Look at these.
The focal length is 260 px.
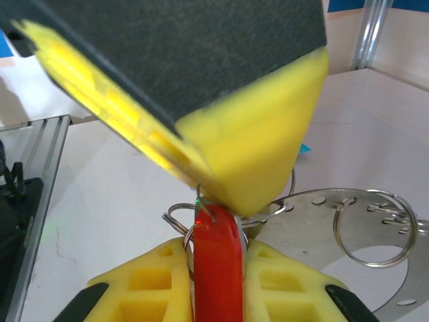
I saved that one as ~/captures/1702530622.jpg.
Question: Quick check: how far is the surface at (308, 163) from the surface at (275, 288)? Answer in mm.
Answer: about 324 millimeters

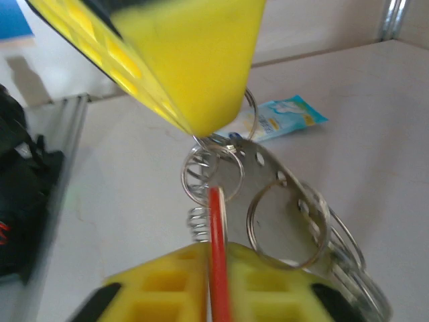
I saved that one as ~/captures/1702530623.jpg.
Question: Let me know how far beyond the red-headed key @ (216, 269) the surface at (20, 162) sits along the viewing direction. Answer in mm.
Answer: about 204 millimeters

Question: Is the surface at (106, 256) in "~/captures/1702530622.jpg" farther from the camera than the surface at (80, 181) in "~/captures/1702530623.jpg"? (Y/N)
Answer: N

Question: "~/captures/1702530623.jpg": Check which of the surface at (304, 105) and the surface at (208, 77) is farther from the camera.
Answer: the surface at (304, 105)

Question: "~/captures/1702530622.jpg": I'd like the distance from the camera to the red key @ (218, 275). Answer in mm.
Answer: about 65 millimeters

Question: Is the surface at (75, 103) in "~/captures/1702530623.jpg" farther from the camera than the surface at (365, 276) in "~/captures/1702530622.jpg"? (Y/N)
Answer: Y

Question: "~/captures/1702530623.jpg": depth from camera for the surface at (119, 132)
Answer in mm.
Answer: about 422 millimeters

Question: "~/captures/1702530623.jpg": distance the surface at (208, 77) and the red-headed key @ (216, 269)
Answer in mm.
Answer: about 49 millimeters

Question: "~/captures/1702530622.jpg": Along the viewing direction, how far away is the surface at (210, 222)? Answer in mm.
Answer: about 67 millimeters

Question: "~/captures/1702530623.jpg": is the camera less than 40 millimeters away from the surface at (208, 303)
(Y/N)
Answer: N

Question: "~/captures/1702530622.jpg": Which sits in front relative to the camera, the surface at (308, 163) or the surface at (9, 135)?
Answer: the surface at (308, 163)

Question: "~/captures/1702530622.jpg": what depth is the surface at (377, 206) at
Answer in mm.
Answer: about 104 millimeters

